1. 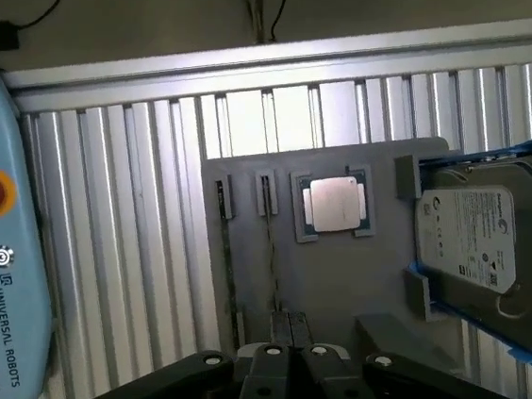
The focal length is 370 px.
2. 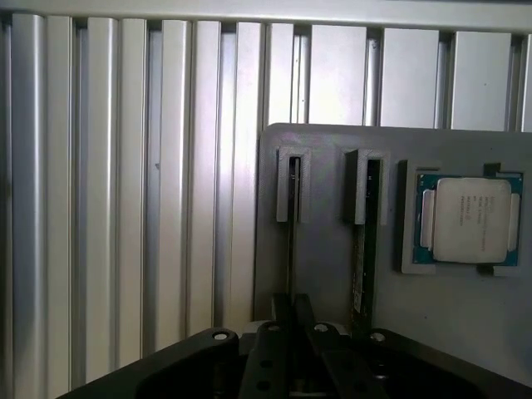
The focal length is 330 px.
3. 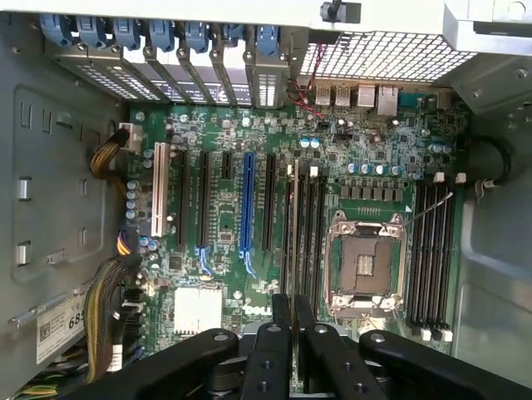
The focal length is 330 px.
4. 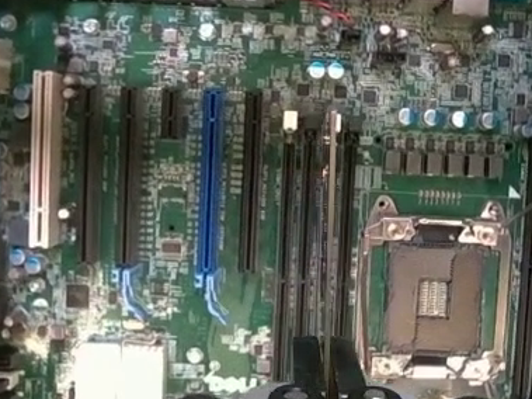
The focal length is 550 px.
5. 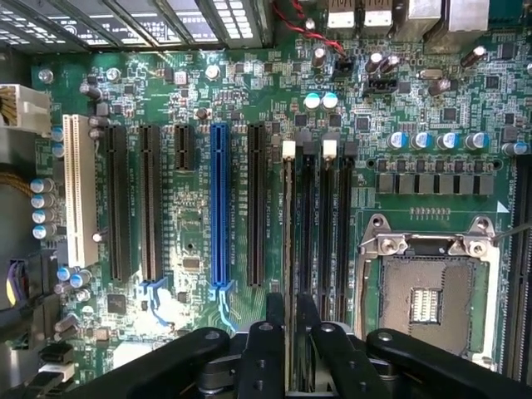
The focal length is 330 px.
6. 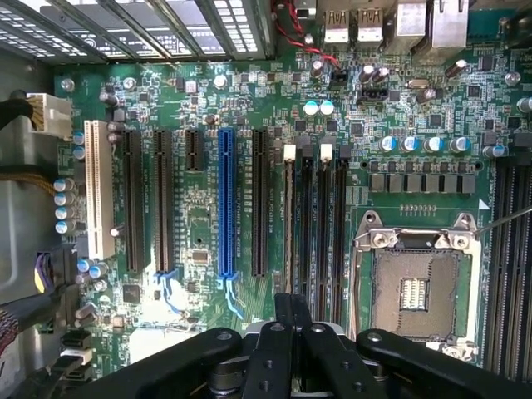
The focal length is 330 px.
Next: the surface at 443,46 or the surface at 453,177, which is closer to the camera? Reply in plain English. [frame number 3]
The surface at 443,46.
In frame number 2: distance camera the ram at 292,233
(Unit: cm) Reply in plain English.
Maybe 16.5cm.
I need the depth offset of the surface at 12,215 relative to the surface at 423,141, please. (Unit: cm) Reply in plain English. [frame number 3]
Looks like -12.9cm.
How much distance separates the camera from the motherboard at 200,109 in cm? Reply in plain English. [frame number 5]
The depth is 18.4cm.
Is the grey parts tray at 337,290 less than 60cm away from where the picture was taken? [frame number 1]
Yes.
